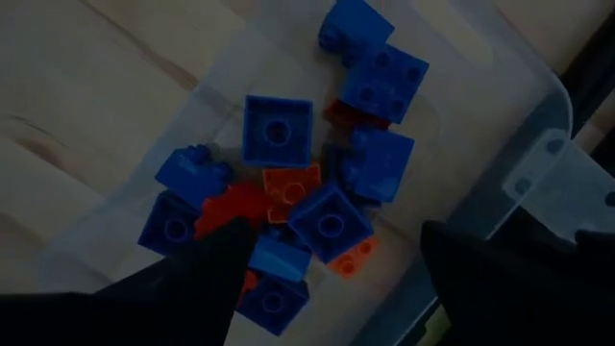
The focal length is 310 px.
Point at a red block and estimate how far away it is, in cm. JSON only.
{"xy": [244, 202], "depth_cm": 16.1}
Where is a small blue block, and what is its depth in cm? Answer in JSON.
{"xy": [167, 234], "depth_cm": 17.4}
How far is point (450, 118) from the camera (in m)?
0.206
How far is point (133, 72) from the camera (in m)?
0.184
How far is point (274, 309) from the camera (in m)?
0.186
